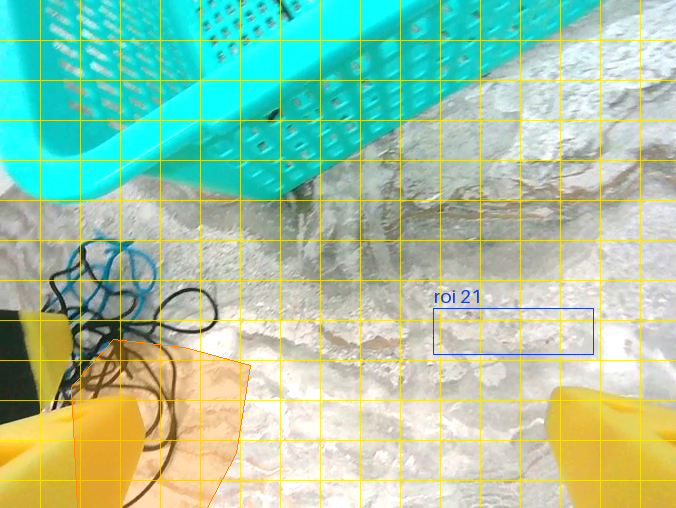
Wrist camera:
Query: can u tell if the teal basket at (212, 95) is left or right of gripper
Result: left
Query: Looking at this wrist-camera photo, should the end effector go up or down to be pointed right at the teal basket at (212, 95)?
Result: up
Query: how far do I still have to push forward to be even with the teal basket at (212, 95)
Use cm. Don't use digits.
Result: four centimetres
